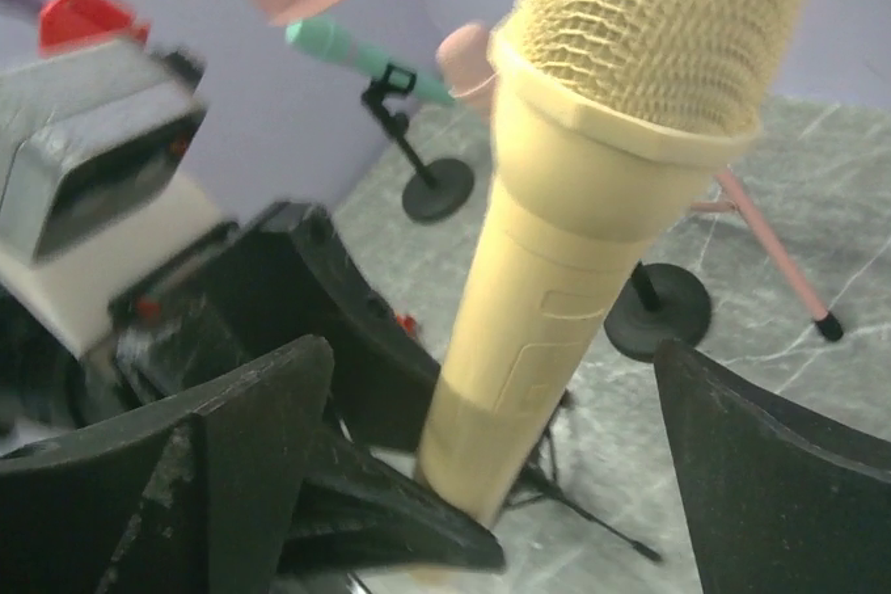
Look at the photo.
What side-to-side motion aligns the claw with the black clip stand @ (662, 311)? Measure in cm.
15.5 cm right
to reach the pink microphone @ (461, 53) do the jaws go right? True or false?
false
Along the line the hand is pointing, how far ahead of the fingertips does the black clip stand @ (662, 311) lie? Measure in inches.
10.2 in
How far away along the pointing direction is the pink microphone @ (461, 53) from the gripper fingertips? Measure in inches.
11.0 in
